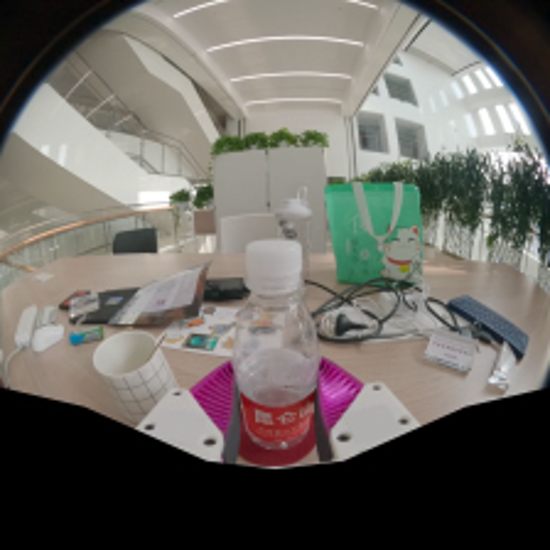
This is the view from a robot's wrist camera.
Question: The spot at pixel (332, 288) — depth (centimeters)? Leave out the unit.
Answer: 50.6

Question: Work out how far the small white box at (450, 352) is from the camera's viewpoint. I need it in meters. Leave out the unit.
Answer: 0.216

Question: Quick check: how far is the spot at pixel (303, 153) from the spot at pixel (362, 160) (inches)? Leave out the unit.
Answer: 178.1

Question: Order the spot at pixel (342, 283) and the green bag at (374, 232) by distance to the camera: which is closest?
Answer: green bag at (374, 232)

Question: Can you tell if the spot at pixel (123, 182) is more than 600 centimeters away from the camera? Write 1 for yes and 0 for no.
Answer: 0

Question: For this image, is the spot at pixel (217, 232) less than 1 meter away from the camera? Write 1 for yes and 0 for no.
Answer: 0

